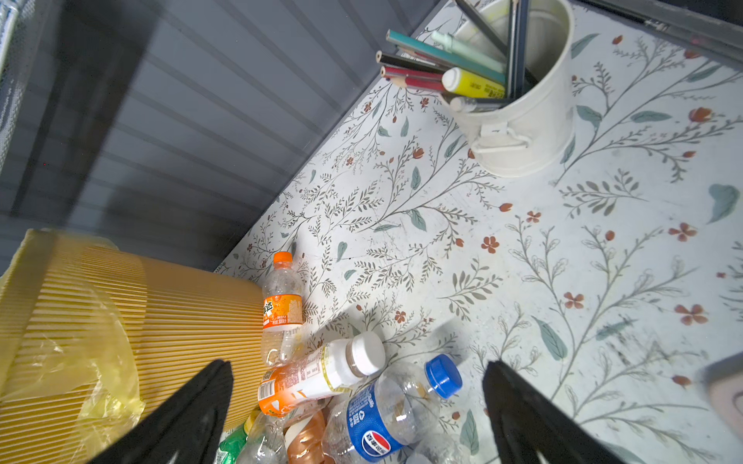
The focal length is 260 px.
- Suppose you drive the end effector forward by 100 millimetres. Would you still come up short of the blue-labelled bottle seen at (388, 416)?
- no
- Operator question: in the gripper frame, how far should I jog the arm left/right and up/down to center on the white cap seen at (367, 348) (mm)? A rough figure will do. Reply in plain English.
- Aligning the claw with the white cap seen at (367, 348) in the gripper's own frame takes 13 millimetres right and 149 millimetres down.
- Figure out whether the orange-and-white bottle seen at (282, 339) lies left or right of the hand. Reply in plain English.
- To grasp the orange-and-white bottle seen at (282, 339), the jaws have to slide left.
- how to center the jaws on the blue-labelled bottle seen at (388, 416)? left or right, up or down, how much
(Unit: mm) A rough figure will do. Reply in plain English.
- To center the blue-labelled bottle seen at (388, 416) on the tool axis, the gripper moves 29 millimetres right and 163 millimetres down.
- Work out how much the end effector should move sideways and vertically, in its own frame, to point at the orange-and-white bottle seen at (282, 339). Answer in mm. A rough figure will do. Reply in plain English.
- To line the gripper up with the orange-and-white bottle seen at (282, 339) in its own frame, it should move 104 millimetres left and 213 millimetres down.
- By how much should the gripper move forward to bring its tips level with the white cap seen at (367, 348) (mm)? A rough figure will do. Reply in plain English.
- Ignoring sideways offset, the white cap seen at (367, 348) is ahead of the fingertips along the gripper's axis by 133 millimetres.
